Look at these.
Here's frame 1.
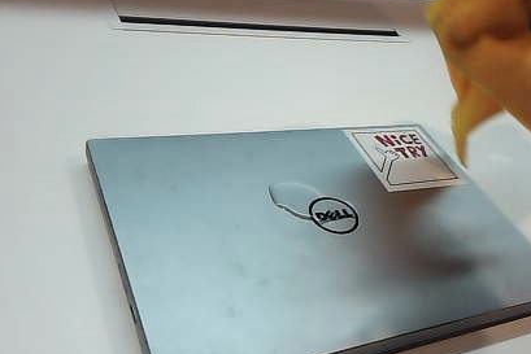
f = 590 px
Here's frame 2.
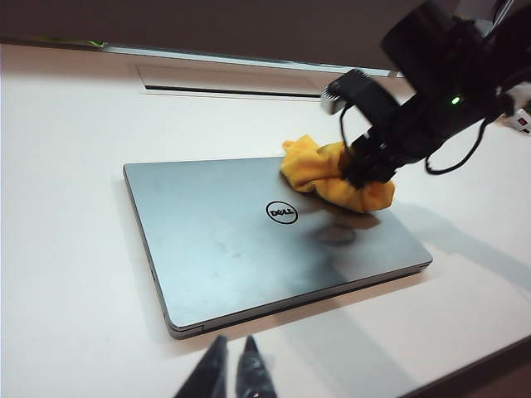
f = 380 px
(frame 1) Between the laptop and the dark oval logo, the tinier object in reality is the dark oval logo.
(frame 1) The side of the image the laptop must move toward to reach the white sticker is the right.
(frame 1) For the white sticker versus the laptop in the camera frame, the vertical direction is up.
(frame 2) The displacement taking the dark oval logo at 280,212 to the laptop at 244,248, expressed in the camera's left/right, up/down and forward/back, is 4 cm left, 4 cm down and 6 cm back.
